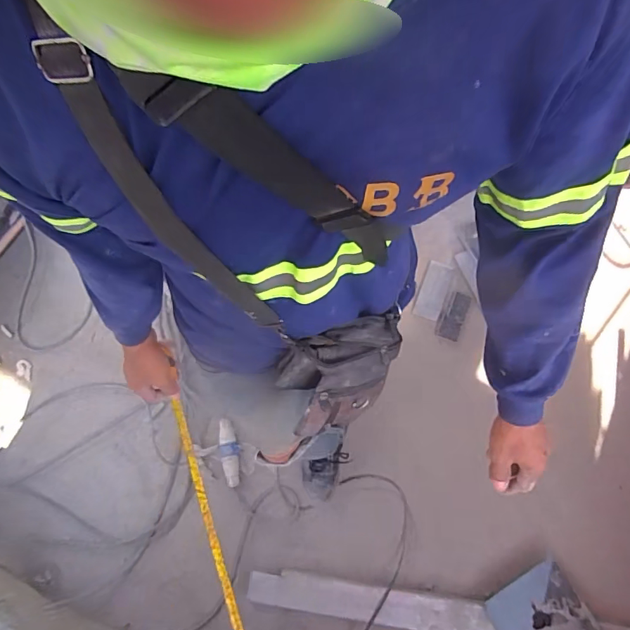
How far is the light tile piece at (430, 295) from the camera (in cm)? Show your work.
Endpoints: (444, 264), (423, 318)
True size ~ 19.7 cm
Apparent size = sqrt((444 - 423)**2 + (318 - 264)**2) = 58 px
Focal length ~ 450 px
Distance from the camera = focal length * true size / apparent size = 450 * 19.7 / 58 = 152.8 cm
